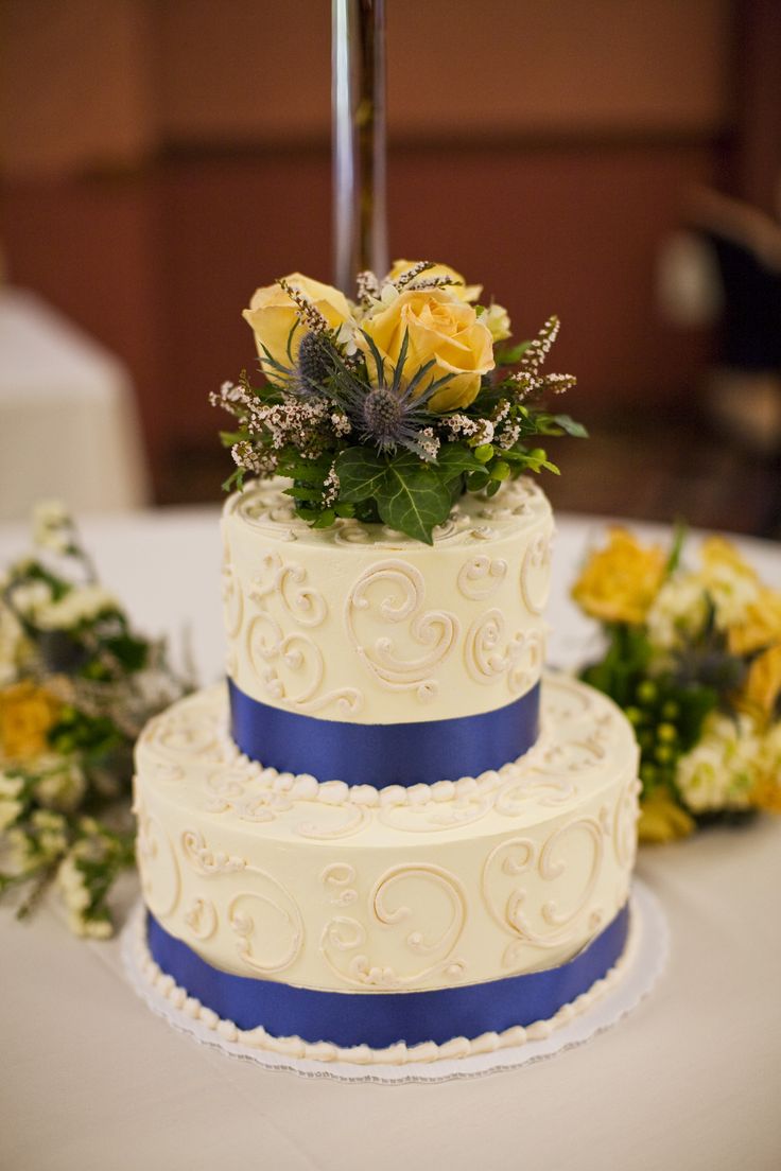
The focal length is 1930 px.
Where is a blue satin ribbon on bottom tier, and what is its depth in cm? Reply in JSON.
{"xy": [386, 1006], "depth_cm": 95.0}
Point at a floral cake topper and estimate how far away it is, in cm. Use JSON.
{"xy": [391, 397], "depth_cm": 90.6}
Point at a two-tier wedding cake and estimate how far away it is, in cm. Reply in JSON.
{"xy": [387, 708], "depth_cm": 94.7}
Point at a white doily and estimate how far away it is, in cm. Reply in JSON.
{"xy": [445, 1070], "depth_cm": 93.7}
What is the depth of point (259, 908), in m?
0.954
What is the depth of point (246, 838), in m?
0.940
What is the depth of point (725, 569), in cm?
117.1
